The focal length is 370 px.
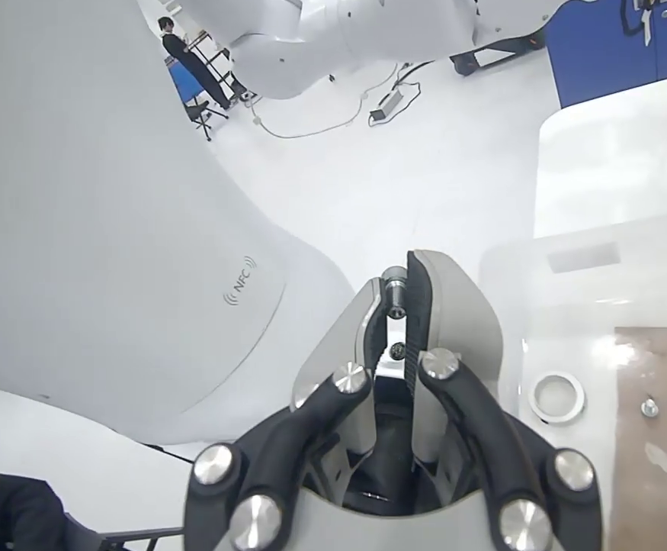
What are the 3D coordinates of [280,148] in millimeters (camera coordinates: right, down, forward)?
(-441, -1138, 3338)

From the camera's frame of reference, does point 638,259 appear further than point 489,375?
Yes

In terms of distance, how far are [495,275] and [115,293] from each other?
0.31 metres

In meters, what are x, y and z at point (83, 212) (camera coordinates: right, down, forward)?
(-0.131, -0.033, 0.204)

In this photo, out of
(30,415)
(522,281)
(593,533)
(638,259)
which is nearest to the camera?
(593,533)

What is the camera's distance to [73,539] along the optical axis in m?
0.67

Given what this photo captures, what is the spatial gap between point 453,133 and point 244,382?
2136 mm

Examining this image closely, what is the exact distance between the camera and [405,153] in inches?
86.52

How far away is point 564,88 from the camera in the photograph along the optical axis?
1.13 m

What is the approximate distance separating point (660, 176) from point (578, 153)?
4.47 inches

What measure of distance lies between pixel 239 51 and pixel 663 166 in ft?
1.70

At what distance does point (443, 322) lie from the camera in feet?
0.33

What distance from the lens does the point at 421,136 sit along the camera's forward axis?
2.21 meters

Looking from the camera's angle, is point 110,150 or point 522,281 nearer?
point 110,150

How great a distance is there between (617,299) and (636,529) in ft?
0.66

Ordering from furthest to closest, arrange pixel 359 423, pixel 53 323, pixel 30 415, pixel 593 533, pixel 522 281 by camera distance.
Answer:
pixel 30 415 → pixel 522 281 → pixel 53 323 → pixel 359 423 → pixel 593 533

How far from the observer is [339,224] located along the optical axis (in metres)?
2.13

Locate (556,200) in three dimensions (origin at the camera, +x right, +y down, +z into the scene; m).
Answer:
(0.293, -0.099, 0.441)

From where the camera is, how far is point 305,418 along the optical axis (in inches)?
3.13

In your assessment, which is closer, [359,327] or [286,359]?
[359,327]

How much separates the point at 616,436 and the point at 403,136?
7.629ft

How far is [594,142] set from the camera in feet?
1.51

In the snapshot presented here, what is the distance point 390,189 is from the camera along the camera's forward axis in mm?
2058
